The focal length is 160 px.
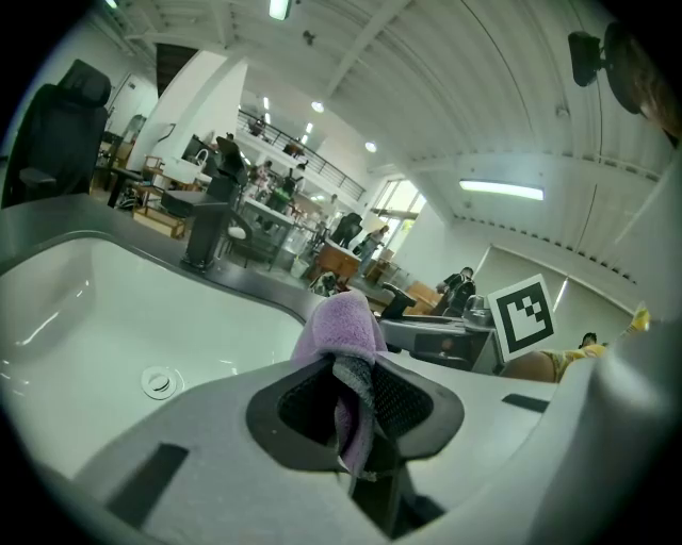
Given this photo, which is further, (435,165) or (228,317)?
(435,165)

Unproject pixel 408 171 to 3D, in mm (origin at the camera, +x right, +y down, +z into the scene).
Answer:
(1186, -1953, 2715)

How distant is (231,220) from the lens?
1.43 metres

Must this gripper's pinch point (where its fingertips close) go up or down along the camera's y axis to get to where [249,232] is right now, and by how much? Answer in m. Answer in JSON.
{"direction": "up", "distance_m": 0.486}

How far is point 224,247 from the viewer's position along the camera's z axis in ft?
6.38

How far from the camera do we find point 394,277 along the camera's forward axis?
4264 mm

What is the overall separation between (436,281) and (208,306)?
4269 mm

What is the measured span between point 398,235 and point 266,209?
13.890ft

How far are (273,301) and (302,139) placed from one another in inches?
335.34

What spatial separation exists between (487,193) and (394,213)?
3596mm

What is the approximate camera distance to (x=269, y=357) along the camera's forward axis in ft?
0.60

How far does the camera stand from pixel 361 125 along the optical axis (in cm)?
208.1

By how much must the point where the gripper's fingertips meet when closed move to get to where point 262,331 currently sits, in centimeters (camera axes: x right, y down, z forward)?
(-13.1, 3.3, 10.3)

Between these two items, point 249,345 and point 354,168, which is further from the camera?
point 354,168

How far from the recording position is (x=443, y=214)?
3527 millimetres

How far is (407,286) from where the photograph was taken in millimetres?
4114

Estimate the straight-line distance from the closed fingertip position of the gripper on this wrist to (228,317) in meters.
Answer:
0.19

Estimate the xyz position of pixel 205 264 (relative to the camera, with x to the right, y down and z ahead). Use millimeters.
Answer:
(-242, -14, 224)

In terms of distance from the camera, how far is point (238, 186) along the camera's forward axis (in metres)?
0.22

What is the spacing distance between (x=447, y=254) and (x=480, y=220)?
1154 millimetres

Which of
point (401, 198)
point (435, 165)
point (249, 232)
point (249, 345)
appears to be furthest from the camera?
point (401, 198)

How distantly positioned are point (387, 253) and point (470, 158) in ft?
10.72

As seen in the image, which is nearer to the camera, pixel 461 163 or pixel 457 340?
pixel 457 340

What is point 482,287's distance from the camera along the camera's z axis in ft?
9.58

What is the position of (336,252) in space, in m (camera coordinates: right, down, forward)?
(-0.165, -0.307, 2.449)

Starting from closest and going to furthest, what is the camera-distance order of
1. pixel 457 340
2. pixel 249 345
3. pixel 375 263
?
pixel 457 340, pixel 249 345, pixel 375 263

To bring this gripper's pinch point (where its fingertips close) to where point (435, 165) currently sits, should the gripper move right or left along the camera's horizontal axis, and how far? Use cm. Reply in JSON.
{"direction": "right", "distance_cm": 145.2}
